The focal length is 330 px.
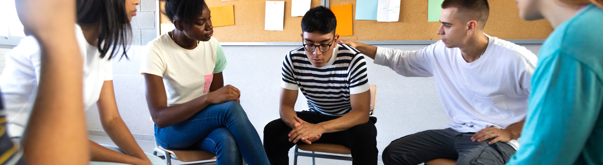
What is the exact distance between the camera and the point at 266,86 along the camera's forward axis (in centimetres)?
278

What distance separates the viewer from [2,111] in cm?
26

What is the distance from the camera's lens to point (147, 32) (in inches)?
118

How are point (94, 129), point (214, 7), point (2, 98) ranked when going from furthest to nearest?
1. point (94, 129)
2. point (214, 7)
3. point (2, 98)

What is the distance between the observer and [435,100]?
2.39m

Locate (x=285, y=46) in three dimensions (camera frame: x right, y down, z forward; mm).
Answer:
(-131, -284, 2646)

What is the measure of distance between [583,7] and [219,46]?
1482 millimetres

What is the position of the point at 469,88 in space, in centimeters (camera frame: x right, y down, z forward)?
(76, 3, 150)

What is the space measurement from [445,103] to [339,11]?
1117 mm

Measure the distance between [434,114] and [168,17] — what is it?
1.87 m

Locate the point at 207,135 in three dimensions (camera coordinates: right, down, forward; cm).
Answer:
(-40, 22, 140)

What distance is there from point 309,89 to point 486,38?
34.0 inches

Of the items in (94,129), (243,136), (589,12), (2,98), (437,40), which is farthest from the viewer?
(94,129)

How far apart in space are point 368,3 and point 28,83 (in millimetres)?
2043

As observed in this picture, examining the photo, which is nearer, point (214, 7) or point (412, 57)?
point (412, 57)

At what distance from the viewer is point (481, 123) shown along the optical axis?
144 centimetres

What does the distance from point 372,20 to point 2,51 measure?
3044 millimetres

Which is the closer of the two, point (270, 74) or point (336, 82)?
point (336, 82)

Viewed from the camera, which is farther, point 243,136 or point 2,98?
point 243,136

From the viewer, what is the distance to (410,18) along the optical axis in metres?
2.31

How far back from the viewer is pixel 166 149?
4.82ft

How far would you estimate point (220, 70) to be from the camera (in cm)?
174

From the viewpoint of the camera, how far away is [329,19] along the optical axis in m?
1.62
